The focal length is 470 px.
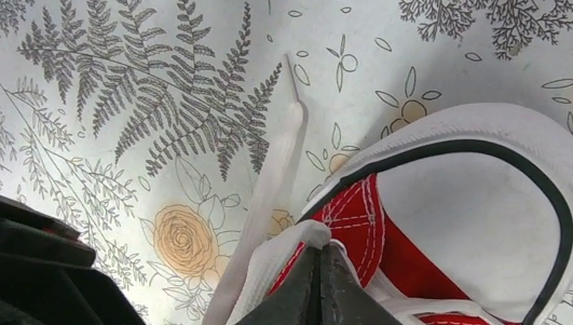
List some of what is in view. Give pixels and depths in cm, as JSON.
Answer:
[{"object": "white toe cap", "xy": [480, 219], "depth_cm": 14.1}]

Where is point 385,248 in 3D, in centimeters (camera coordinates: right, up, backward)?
(3.2, -2.8, -14.6)

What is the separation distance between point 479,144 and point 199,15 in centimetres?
13.5

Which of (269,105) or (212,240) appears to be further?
(212,240)

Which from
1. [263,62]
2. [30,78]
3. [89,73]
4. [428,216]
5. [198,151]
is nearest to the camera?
[428,216]

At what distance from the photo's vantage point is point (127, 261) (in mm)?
266

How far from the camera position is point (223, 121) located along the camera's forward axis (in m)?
0.216

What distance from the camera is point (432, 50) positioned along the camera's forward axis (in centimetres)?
16.8

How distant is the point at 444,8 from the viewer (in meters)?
0.163

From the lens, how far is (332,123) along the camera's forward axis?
0.191m

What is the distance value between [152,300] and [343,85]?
166 millimetres

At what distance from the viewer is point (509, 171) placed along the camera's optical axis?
5.20 inches

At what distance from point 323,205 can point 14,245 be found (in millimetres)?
91

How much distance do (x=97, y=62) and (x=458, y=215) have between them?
19.0 cm

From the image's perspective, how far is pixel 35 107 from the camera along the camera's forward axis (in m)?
0.271

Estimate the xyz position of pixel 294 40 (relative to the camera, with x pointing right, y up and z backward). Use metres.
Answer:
(0.003, 0.049, -0.192)

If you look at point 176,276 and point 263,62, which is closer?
point 263,62

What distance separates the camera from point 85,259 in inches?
6.43
